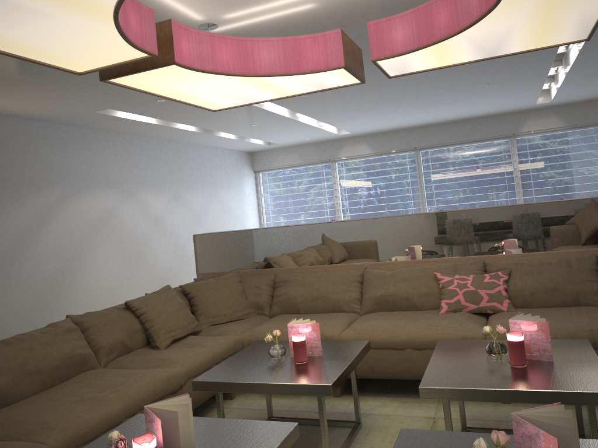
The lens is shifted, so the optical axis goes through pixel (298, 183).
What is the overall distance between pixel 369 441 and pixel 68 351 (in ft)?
5.02

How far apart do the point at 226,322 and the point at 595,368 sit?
7.51 ft

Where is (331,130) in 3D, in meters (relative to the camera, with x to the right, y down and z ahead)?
(0.61, -0.98, 9.56)

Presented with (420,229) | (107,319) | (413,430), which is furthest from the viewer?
(420,229)

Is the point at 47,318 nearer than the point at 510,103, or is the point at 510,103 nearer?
the point at 47,318

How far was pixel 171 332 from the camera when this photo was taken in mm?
3104

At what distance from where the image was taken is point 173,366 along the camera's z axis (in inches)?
105

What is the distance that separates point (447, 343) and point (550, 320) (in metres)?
0.69

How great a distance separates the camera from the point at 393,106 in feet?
24.9

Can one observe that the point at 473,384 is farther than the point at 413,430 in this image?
Yes

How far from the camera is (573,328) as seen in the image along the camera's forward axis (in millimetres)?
2584

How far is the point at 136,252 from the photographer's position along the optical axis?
24.6ft

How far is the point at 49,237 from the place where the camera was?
6.09 meters

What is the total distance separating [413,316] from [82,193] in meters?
4.96

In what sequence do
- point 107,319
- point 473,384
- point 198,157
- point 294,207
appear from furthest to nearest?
1. point 294,207
2. point 198,157
3. point 107,319
4. point 473,384

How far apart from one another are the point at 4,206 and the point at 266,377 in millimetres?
4564

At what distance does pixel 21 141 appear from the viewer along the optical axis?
588cm

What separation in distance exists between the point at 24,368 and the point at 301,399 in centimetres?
152

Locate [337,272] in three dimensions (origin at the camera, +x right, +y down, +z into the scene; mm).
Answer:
(272, 635, 3665)

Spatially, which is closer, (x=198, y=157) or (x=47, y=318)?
(x=47, y=318)

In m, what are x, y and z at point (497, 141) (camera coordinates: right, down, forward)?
(3.71, -0.79, 9.67)

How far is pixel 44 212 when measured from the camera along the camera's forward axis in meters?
6.06

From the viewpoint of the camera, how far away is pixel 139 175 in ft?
25.4
